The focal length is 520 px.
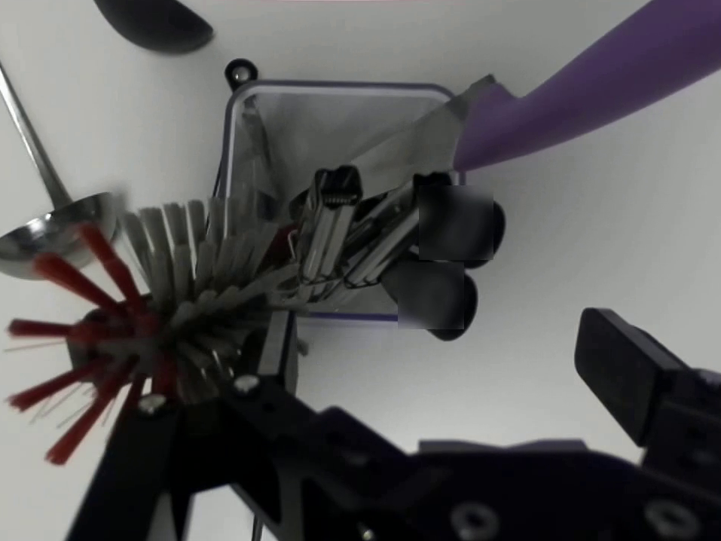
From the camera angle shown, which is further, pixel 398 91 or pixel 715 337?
pixel 715 337

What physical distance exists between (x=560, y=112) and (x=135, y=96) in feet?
1.126

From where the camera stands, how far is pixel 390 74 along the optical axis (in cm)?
40.9

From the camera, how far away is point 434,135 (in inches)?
9.48

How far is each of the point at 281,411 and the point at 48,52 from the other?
1.409 feet

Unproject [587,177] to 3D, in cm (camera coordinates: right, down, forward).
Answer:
(17.2, -7.1, 40.0)

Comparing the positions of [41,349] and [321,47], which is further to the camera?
[321,47]

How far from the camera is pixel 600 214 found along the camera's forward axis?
39.6 cm

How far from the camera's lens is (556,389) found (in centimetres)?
37.6

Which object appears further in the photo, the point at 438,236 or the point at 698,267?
the point at 698,267

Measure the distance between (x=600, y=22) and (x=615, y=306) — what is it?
22.6cm

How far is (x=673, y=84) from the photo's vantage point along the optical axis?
146mm

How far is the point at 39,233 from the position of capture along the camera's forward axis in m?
0.312

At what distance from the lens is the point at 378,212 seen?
21.9cm

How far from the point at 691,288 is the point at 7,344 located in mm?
504

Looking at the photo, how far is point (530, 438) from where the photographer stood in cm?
37.1

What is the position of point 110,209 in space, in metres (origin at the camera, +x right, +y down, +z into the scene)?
(-0.172, -0.042, 0.347)
